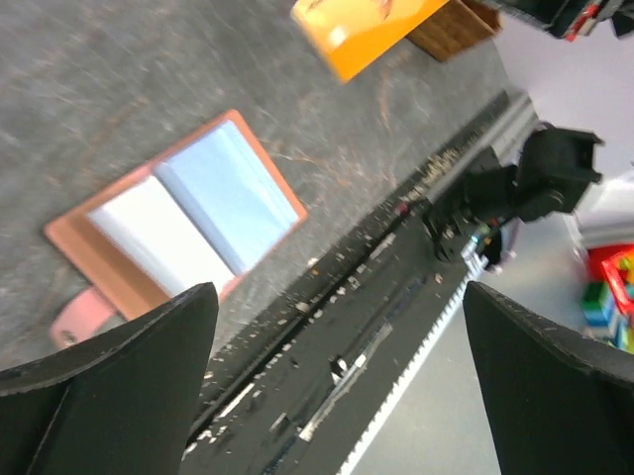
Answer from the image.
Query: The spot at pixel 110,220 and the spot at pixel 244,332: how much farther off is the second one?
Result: Approx. 5.8 centimeters.
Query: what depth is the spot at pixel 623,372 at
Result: Approx. 6.9 centimeters.
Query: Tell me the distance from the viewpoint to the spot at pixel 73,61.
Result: Approx. 27.7 centimeters.
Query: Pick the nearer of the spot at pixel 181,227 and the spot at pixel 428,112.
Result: The spot at pixel 181,227.
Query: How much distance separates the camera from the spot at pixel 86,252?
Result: Approx. 26.4 centimeters.
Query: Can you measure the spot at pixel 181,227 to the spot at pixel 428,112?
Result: Approx. 34.4 centimeters.
